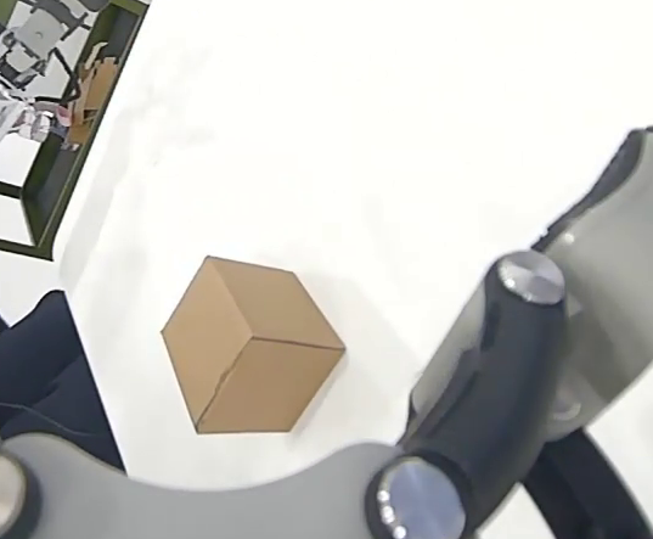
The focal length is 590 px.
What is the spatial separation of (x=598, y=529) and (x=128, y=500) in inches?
2.34

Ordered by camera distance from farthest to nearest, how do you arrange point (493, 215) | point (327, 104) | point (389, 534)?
1. point (327, 104)
2. point (493, 215)
3. point (389, 534)

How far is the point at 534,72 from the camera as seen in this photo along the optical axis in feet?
1.12

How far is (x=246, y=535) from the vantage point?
0.06 meters

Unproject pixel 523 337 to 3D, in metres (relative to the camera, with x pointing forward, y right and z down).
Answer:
(0.078, 0.023, 0.007)

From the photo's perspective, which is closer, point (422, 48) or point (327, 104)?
point (422, 48)

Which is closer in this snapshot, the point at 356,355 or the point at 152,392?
the point at 356,355

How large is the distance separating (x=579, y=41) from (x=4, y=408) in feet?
3.27

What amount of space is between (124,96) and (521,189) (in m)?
0.64

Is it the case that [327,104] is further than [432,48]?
Yes

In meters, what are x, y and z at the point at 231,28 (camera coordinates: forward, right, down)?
(0.601, -0.104, -0.264)

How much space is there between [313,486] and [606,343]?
0.04 metres

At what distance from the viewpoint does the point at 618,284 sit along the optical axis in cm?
8.5

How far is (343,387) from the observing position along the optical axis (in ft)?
1.42

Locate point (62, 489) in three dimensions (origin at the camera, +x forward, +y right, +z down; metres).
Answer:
(0.063, -0.027, 0.023)

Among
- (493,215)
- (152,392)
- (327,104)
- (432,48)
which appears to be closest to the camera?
(493,215)

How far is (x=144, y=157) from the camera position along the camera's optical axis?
70.8 cm

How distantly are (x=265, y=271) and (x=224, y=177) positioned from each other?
160mm

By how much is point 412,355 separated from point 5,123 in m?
0.53

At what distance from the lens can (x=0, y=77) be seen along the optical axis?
1.758 feet

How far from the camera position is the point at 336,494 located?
0.07m

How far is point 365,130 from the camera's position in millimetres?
439

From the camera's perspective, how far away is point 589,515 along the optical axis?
0.291ft
